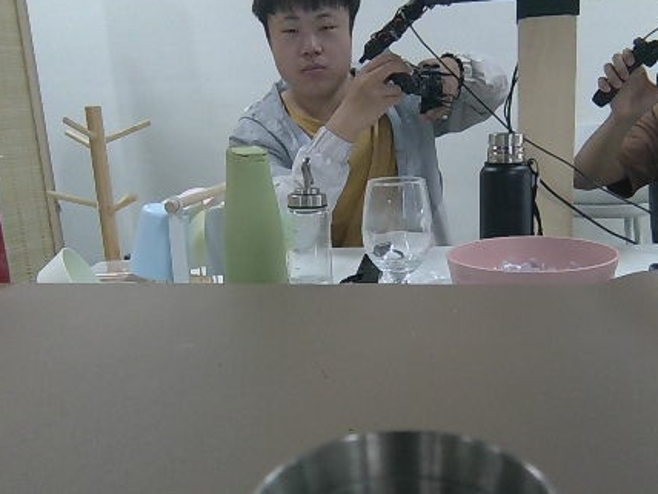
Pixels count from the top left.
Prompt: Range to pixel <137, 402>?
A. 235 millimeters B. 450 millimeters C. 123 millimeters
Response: B

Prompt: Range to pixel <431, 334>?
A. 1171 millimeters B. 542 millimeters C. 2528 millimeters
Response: B

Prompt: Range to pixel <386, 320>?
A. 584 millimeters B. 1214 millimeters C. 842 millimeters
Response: A

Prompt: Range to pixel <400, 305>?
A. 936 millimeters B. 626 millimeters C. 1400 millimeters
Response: B

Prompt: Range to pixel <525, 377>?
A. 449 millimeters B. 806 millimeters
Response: A

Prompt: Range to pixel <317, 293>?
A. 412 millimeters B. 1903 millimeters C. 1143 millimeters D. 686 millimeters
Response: D

